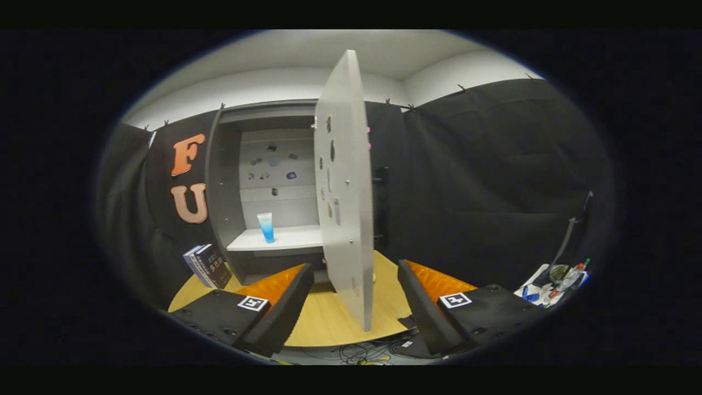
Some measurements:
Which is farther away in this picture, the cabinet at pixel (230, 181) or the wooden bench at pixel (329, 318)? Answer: As for the cabinet at pixel (230, 181) and the wooden bench at pixel (329, 318), the farther away is the cabinet.
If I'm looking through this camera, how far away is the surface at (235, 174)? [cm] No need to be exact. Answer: The surface at (235, 174) lies at roughly 71 cm from the camera.
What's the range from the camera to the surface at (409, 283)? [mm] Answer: The z-distance from the camera to the surface at (409, 283) is 111 mm.
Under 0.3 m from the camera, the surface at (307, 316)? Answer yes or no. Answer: no
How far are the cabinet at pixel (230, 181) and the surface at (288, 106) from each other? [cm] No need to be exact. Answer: Straight-line distance, the cabinet at pixel (230, 181) to the surface at (288, 106): 45 cm.
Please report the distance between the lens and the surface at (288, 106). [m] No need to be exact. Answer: Measured from the camera, the surface at (288, 106) is 0.61 m away.
